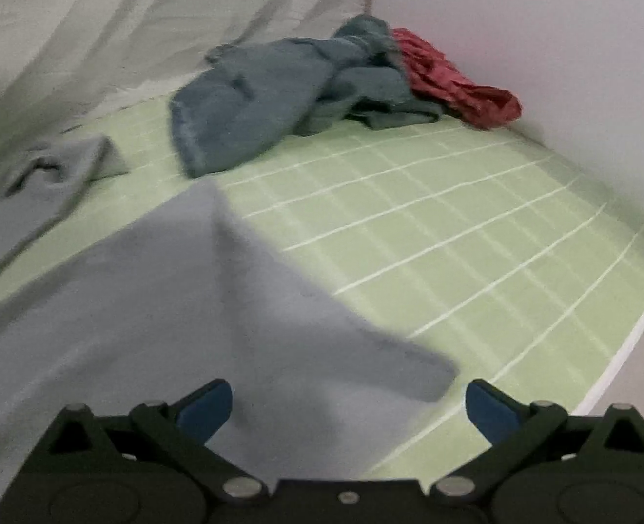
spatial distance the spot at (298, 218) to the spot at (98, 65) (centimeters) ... 44.4
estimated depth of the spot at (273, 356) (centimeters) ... 17.7
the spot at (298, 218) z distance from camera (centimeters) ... 25.4
